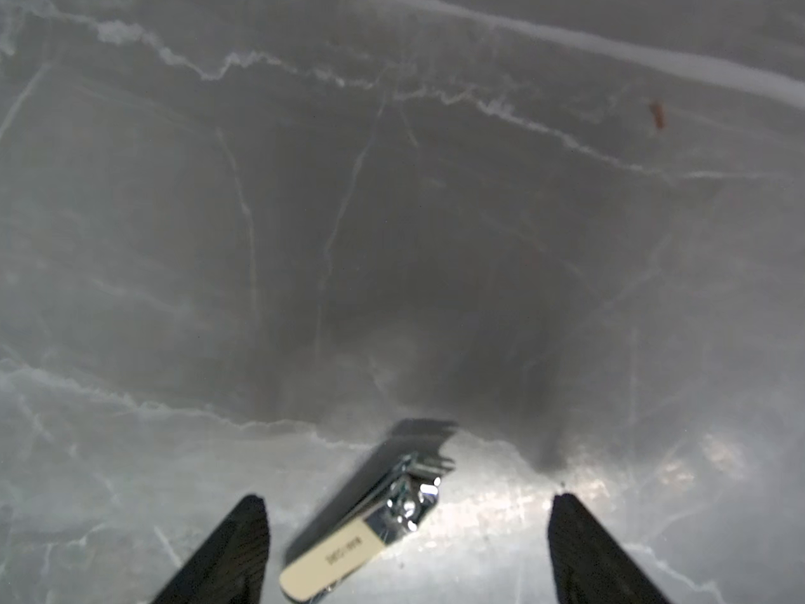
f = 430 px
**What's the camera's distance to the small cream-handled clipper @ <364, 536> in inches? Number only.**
4.5

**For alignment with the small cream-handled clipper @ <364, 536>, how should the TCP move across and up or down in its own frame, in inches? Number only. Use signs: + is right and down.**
[-0.3, 0.9]

